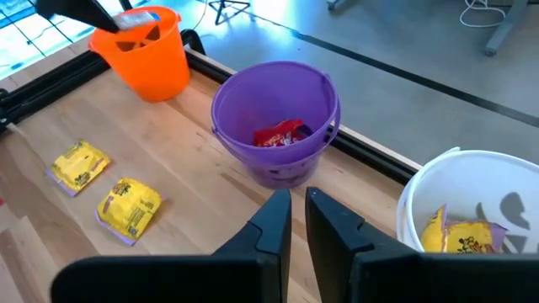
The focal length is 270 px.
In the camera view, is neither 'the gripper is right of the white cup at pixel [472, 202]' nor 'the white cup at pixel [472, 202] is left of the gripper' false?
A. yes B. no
B
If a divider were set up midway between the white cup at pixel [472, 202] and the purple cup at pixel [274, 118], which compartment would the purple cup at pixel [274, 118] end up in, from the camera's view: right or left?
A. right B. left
B
